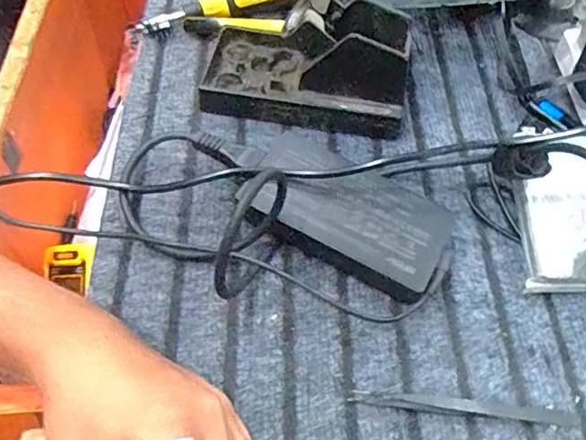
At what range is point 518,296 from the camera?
0.363m

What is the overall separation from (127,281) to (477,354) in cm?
22.9

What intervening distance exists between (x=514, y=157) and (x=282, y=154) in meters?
0.160

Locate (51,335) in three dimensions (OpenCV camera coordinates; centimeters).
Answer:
(-11.8, 5.7, 29.4)

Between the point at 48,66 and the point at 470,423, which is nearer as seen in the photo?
the point at 470,423

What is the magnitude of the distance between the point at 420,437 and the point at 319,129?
24.1 cm

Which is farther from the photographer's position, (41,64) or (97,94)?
(97,94)

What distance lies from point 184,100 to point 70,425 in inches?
10.67

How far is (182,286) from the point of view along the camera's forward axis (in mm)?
372

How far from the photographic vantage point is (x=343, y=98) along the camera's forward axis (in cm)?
42.7

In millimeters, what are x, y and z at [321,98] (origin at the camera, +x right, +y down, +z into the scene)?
(23, -93, 428)

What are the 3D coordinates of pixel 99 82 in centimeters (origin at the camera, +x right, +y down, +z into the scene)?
(-22.6, -16.3, 68.9)

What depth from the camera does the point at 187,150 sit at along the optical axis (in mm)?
432

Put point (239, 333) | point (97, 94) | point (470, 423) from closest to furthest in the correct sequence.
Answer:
point (470, 423), point (239, 333), point (97, 94)

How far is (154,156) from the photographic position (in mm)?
429

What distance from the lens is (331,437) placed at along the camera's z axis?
321mm

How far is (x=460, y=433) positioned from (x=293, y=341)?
0.112m

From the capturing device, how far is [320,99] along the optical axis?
0.429 m

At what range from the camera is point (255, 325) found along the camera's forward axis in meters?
0.357

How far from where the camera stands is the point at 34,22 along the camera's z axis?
517 mm

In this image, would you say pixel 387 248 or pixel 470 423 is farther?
pixel 387 248

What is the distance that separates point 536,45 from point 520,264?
246mm

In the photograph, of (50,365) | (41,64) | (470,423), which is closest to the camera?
(50,365)
